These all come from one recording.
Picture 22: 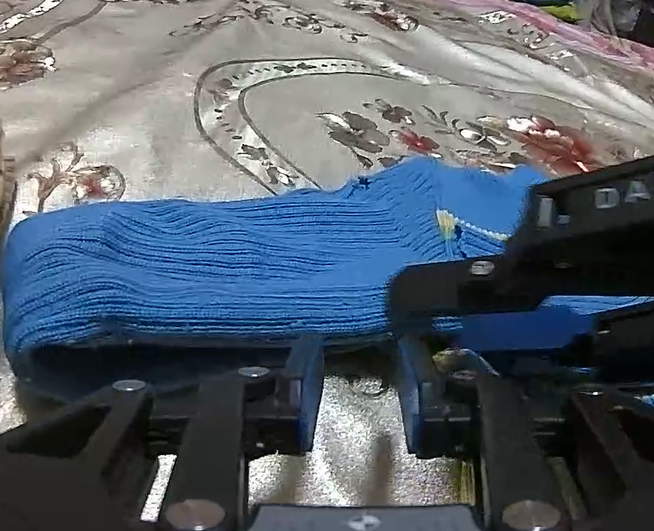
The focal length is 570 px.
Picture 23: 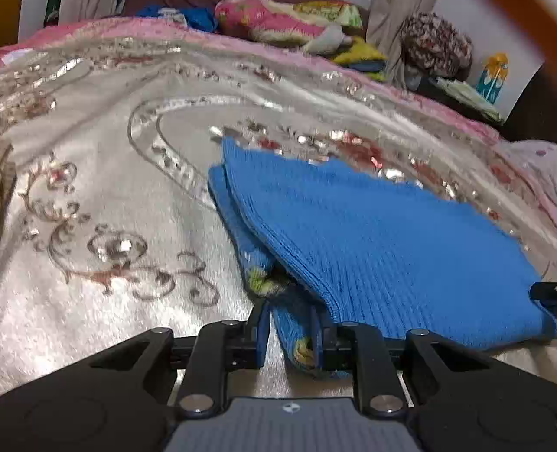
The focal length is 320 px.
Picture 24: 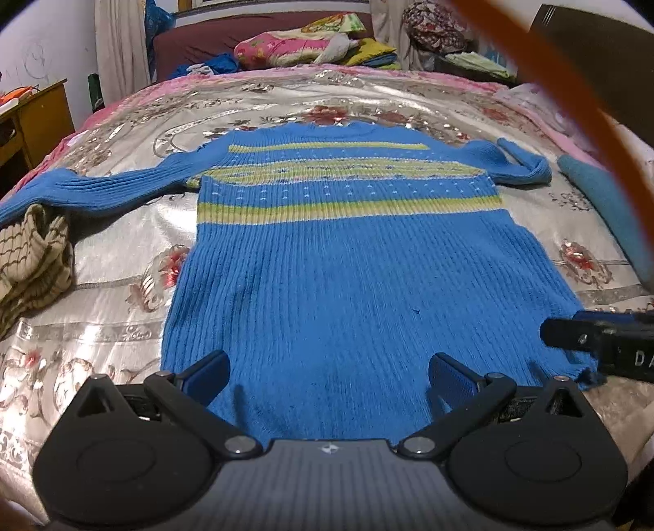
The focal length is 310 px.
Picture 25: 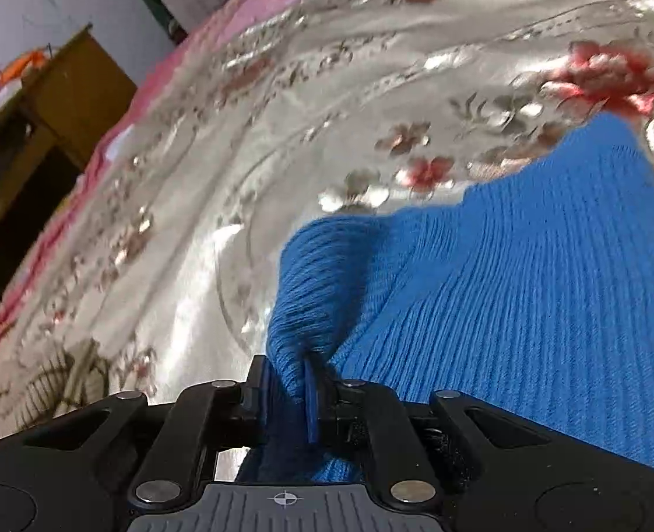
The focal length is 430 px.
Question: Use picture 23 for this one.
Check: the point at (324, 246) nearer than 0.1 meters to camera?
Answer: no

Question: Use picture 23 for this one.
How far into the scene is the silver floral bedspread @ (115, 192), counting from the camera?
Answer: I'd say 0.218 meters.

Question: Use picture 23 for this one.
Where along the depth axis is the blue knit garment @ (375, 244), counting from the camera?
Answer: Somewhere near 0.232 meters.

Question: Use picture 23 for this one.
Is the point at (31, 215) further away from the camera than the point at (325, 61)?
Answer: no

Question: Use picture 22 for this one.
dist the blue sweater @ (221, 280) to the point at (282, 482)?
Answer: About 0.072 meters apart.

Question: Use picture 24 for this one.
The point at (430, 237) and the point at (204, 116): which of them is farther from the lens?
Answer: The point at (204, 116) is more distant.

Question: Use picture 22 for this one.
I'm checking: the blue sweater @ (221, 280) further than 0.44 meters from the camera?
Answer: no

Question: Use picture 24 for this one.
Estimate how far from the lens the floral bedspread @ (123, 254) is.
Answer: Approximately 0.243 meters.

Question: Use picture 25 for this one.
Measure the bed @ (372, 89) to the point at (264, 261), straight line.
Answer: Just about 0.191 meters.

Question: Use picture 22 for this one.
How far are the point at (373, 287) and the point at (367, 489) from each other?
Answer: It's about 0.073 meters.

